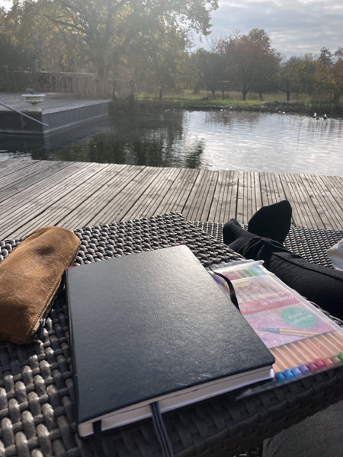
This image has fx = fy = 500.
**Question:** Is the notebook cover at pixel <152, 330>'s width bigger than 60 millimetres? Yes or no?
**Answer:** Yes.

